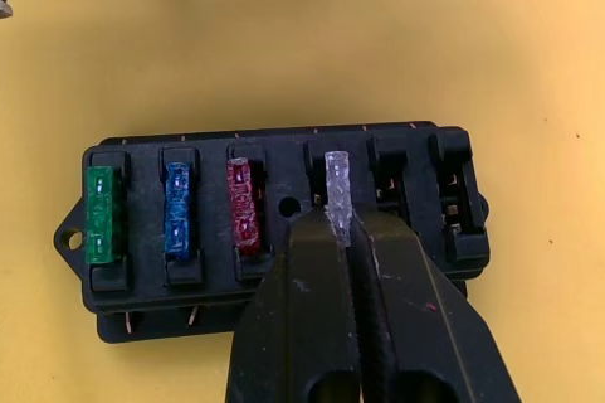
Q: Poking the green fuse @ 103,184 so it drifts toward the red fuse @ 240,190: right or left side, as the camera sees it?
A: Left.
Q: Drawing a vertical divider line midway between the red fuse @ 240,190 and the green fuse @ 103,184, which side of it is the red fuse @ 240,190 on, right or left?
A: Right.
